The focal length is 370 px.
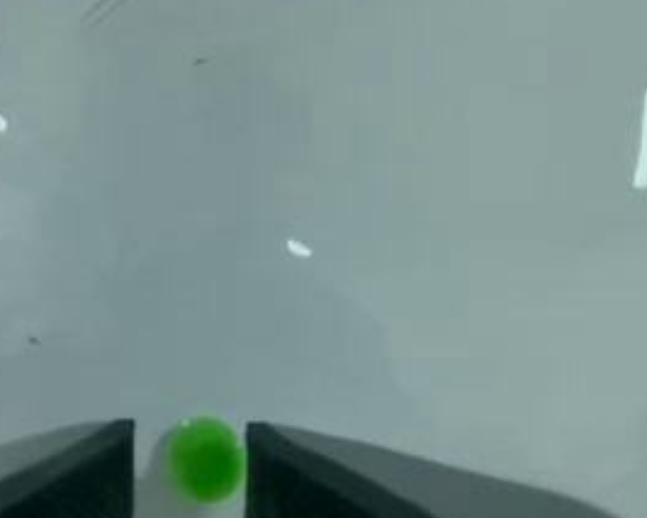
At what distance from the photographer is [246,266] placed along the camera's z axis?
136mm

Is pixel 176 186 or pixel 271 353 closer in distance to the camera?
pixel 271 353

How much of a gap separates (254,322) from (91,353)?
7.2 cm

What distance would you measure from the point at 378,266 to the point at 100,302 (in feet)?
0.37

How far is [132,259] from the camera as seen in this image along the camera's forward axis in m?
0.14

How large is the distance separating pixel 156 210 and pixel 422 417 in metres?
0.13

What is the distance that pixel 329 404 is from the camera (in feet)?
0.39

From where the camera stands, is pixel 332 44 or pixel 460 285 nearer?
pixel 460 285

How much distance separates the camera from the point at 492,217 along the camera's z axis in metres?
0.13

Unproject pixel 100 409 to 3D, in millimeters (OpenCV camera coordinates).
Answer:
(-84, 62, 122)

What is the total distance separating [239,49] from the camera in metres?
0.17

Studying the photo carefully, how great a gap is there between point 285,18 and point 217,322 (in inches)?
6.34

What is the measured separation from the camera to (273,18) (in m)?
0.18

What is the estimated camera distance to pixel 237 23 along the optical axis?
0.592 feet

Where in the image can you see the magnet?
(205,460)

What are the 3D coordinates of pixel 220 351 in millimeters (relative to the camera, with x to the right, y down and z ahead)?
(-35, 34, 126)

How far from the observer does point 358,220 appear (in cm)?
13.7
